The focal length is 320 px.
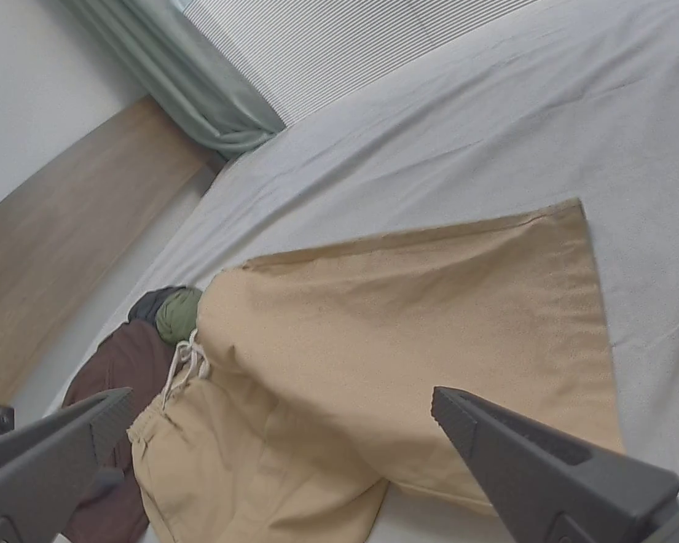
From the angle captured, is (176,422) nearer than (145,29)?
Yes

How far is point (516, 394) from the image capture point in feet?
0.624

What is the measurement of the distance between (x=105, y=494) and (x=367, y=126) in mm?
787

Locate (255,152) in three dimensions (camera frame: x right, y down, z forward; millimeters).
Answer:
(-319, -461, 1152)

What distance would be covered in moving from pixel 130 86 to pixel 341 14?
35.95 inches

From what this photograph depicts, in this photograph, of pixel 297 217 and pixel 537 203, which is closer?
pixel 537 203

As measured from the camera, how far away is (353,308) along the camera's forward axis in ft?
0.967

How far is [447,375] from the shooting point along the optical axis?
22.6 centimetres

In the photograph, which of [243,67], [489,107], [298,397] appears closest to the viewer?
[298,397]

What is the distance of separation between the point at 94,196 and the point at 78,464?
3.624ft

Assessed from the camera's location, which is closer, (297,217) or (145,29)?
(297,217)

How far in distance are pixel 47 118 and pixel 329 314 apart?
1.208 meters

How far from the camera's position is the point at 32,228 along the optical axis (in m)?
0.654

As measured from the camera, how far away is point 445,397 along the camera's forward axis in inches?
3.59

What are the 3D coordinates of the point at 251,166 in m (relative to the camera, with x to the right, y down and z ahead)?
(-0.296, -0.355, 1.014)

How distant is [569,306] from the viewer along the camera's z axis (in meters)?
0.202

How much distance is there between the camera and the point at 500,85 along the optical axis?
0.451m

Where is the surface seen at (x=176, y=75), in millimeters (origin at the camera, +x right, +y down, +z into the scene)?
(-605, -745, 969)

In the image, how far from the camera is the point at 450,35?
2.928 feet

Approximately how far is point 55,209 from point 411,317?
1.039 metres

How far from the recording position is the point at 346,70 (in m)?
1.055

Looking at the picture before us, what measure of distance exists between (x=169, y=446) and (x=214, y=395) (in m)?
0.089

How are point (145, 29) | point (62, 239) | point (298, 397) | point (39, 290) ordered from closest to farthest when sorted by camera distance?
1. point (298, 397)
2. point (39, 290)
3. point (62, 239)
4. point (145, 29)
